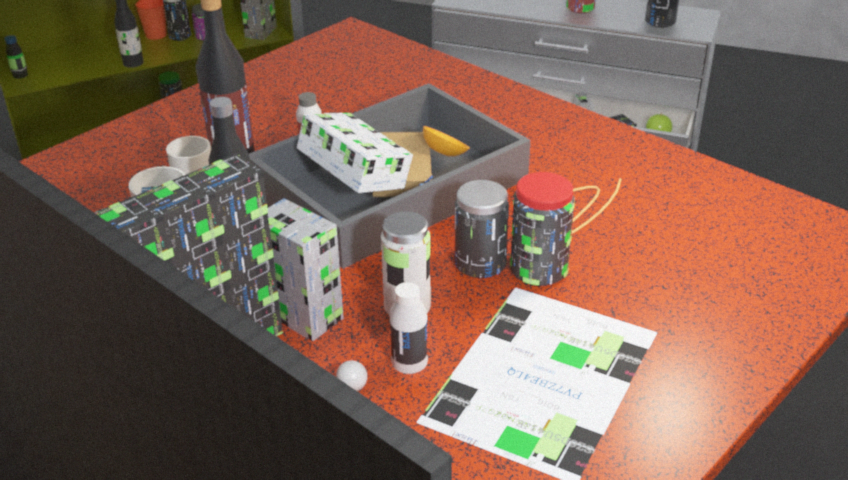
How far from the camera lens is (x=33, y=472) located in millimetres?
1377

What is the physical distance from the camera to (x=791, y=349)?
1353 millimetres

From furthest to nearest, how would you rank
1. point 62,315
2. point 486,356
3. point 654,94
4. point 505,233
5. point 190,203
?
point 654,94, point 505,233, point 486,356, point 190,203, point 62,315

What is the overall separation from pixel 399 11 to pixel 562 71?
4.515ft

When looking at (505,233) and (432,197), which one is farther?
(432,197)

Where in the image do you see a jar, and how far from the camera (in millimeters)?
(541, 228), 1400 millimeters

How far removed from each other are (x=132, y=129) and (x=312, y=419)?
4.115 ft

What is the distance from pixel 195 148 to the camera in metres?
1.655

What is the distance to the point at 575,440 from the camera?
122.7 cm

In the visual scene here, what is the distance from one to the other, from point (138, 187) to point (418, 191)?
44.0 cm

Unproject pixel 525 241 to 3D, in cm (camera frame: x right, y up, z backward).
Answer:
(14.2, -0.2, -142.4)

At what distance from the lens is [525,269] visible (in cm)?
145.1

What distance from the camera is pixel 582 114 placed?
1.869 meters

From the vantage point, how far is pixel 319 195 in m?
1.657

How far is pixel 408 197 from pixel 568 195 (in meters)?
0.258

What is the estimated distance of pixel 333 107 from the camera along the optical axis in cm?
190.1

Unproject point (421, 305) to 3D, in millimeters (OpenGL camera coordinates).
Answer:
(-3, -83, -1283)

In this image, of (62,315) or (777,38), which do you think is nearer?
(62,315)
